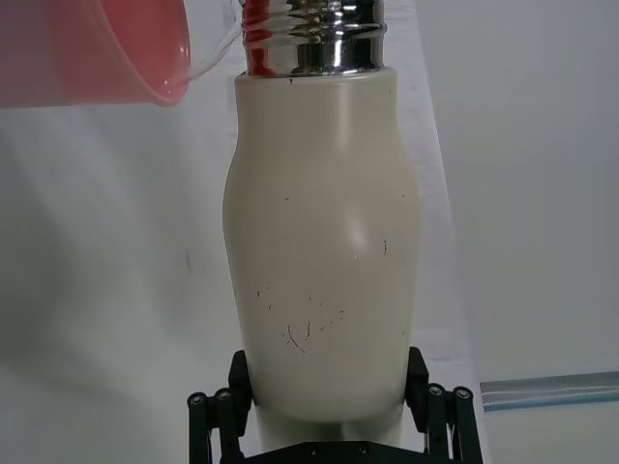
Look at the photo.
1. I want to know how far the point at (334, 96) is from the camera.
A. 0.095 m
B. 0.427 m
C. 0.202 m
A
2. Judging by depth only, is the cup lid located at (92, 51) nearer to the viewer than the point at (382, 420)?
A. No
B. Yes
B
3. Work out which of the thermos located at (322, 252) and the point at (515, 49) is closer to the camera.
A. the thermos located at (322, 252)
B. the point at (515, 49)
A
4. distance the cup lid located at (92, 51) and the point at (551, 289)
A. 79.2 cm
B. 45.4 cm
A
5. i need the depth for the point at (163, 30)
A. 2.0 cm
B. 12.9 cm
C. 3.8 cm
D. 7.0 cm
B
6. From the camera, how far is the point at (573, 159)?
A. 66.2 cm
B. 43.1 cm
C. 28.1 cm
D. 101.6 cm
A
